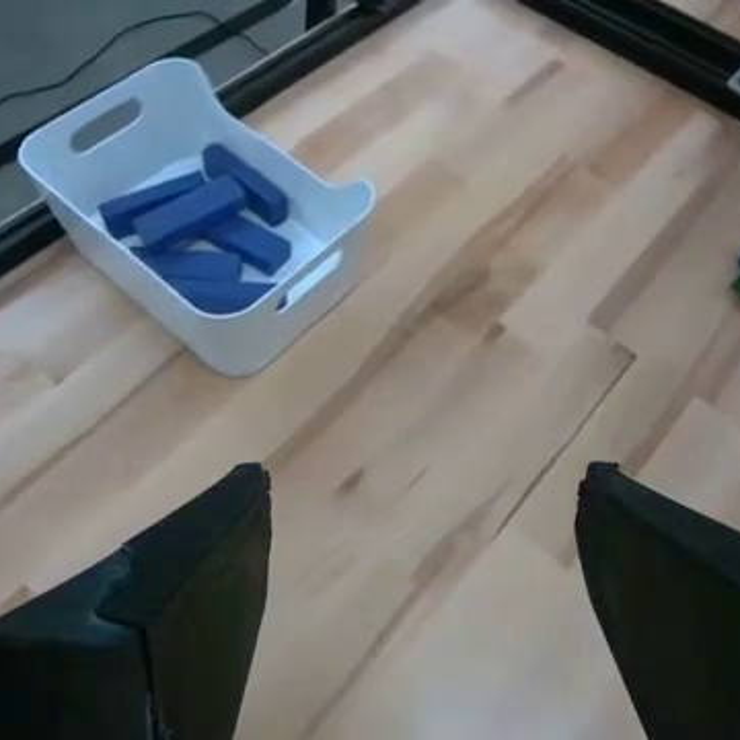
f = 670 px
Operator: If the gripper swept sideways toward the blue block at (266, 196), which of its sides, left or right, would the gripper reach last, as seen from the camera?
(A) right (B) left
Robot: B
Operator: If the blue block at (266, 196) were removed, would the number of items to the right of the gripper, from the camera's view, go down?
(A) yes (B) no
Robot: B
